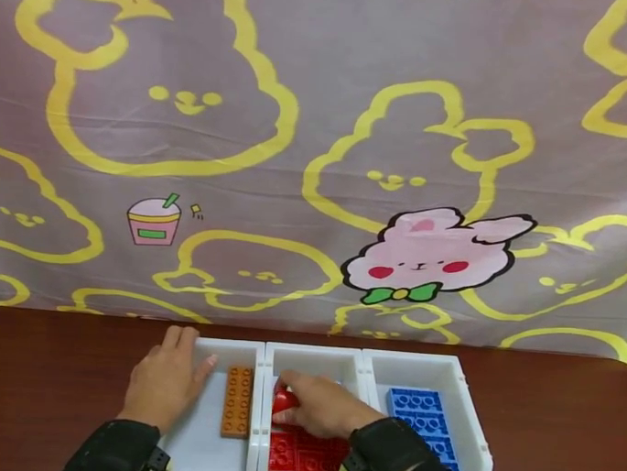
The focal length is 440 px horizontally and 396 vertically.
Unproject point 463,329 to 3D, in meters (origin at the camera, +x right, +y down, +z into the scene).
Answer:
(0.207, 0.146, 0.635)

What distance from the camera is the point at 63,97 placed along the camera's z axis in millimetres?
329

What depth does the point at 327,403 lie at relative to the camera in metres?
0.447

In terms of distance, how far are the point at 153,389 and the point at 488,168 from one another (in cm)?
40.4

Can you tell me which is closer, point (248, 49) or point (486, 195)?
point (248, 49)

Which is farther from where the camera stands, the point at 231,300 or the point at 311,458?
the point at 231,300

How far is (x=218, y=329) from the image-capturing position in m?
0.637

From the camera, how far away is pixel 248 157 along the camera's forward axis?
1.292 feet

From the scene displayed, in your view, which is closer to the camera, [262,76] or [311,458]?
[262,76]

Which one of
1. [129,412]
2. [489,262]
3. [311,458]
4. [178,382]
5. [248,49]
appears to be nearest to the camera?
[248,49]

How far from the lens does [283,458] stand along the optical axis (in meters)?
0.484

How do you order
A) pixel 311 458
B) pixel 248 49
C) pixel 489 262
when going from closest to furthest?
pixel 248 49 → pixel 311 458 → pixel 489 262

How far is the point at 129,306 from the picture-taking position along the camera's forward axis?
0.608 m

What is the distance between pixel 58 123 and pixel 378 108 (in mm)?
265

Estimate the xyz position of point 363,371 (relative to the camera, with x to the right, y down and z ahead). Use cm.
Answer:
(5.9, 18.1, 52.9)

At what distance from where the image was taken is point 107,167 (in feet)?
1.260

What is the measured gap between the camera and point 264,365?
51.0 cm

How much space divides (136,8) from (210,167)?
0.147m

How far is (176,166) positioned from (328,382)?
29.8cm

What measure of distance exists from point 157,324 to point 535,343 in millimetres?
567

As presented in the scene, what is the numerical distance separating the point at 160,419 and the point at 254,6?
1.294 ft

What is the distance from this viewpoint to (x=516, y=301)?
0.580 meters

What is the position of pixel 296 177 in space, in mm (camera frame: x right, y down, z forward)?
(-17, -60, 420)
